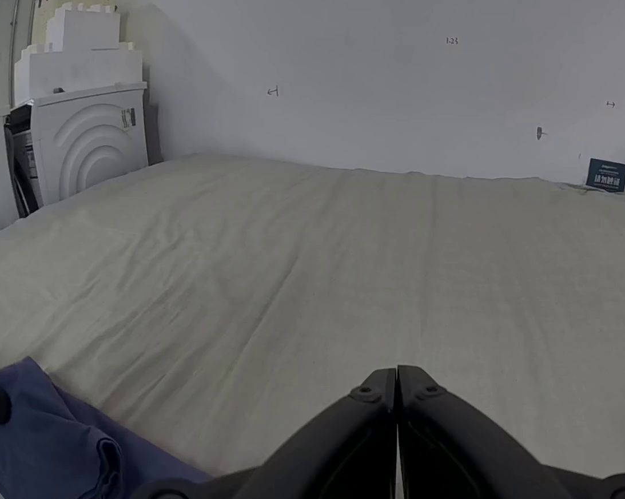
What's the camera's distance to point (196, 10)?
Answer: Roughly 109.9 cm.
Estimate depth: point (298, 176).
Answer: Roughly 94.1 cm.
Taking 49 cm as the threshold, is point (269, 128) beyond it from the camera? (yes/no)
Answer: Yes.
